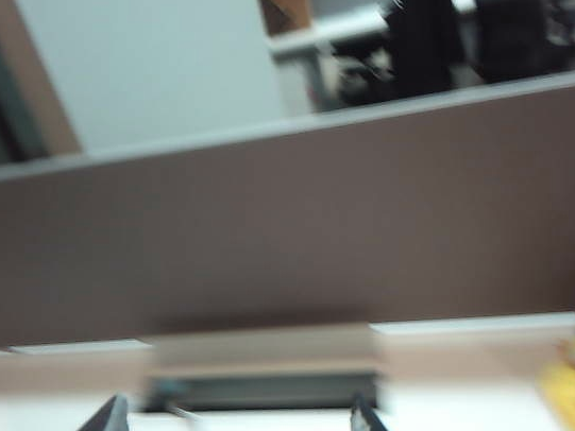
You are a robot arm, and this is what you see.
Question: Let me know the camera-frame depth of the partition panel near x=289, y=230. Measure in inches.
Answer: 26.0 in.

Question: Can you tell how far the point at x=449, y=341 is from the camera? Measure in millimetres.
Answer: 709 mm.

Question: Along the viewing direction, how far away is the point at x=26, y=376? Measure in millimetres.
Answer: 857 mm.

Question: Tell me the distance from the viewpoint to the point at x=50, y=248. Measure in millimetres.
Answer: 749 mm.

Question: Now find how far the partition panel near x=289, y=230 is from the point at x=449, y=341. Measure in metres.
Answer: 0.289 m.

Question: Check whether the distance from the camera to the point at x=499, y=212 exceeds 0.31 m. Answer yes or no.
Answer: Yes.

